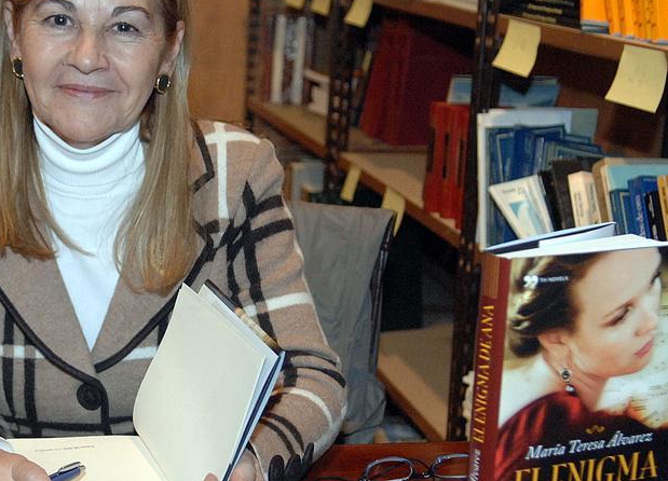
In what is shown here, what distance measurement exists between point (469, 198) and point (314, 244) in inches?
13.9

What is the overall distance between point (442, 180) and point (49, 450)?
4.44ft

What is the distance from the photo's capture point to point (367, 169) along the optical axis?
9.68ft

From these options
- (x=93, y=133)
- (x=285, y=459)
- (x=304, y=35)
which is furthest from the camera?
(x=304, y=35)

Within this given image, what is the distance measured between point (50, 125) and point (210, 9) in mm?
2634

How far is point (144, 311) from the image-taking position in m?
1.56

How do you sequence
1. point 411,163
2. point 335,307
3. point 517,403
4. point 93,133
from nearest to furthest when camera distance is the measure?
1. point 517,403
2. point 93,133
3. point 335,307
4. point 411,163

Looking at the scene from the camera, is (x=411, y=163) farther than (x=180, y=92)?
Yes

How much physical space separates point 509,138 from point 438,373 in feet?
2.36

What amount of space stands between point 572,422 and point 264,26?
3.34m

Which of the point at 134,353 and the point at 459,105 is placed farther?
the point at 459,105

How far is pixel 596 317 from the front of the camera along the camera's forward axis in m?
0.92

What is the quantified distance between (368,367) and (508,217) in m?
0.34

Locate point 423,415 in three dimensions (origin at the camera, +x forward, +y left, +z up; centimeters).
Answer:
(242, -18, -36)

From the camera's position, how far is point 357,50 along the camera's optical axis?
3.53m

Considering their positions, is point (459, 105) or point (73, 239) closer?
point (73, 239)

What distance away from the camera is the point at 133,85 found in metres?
1.54

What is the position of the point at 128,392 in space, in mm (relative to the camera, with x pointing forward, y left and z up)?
(1559, 269, -199)

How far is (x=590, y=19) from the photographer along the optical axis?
191 cm

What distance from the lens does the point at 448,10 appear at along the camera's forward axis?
7.91ft

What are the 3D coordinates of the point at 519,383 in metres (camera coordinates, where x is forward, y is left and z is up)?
(0.90, -0.14, -0.11)

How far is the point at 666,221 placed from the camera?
1679 mm

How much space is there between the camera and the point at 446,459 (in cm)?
135
